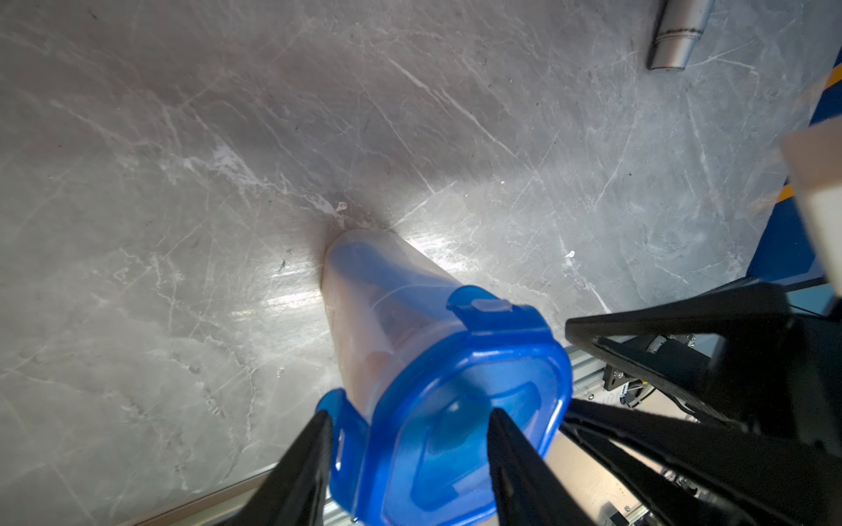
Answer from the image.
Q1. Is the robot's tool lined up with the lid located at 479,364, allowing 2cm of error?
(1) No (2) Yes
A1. (1) No

